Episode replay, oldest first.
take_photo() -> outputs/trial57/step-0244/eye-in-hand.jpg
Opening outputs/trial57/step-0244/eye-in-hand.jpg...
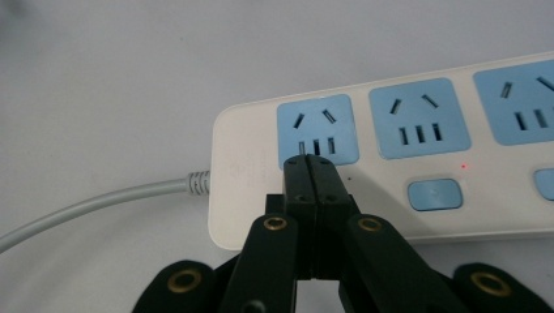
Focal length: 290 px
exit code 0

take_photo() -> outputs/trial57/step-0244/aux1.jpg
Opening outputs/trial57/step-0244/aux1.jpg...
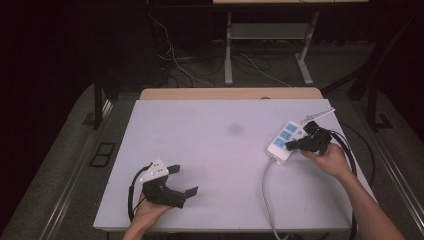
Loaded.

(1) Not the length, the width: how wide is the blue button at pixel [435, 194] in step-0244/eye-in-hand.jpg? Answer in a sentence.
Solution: The width across the blue button at pixel [435, 194] in step-0244/eye-in-hand.jpg works out to 1.2 centimetres.
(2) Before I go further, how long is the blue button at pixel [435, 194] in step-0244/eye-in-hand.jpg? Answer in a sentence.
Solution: The longest measurement of the blue button at pixel [435, 194] in step-0244/eye-in-hand.jpg is around 1.8 centimetres.
